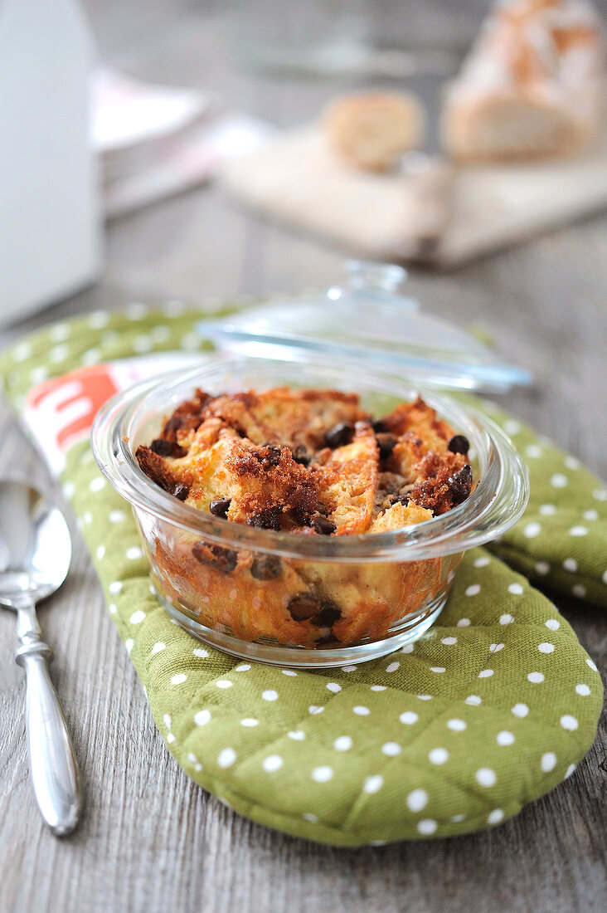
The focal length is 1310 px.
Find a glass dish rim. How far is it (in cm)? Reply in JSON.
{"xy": [369, 547], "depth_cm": 39.2}
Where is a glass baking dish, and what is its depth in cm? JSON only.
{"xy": [286, 565], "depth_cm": 39.6}
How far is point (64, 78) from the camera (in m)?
0.64
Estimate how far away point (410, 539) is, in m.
0.40
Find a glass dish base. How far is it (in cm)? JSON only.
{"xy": [310, 656], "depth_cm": 41.5}
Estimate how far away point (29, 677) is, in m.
0.43
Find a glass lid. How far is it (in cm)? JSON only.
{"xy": [368, 334], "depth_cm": 51.6}
